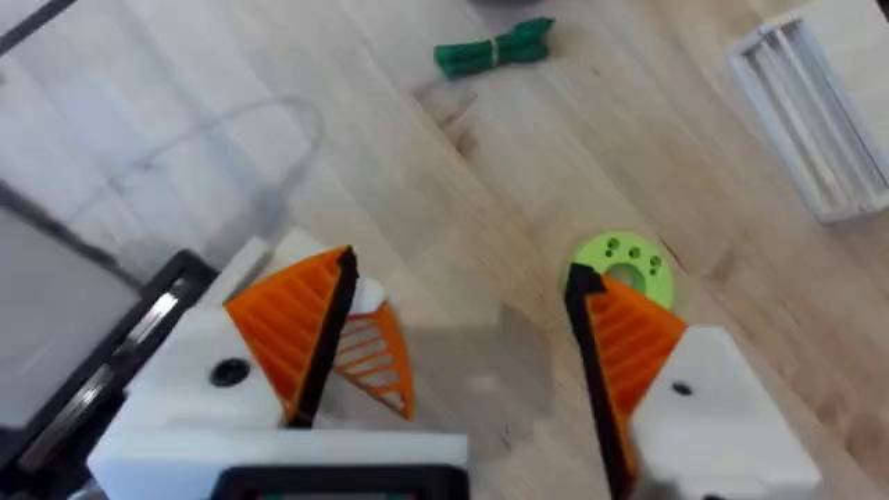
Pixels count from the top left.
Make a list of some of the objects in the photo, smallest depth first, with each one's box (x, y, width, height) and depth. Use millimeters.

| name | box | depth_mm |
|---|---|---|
| lime green plastic ring | [572, 232, 102, 78] | 419 |
| green bundled cable | [433, 18, 121, 61] | 426 |

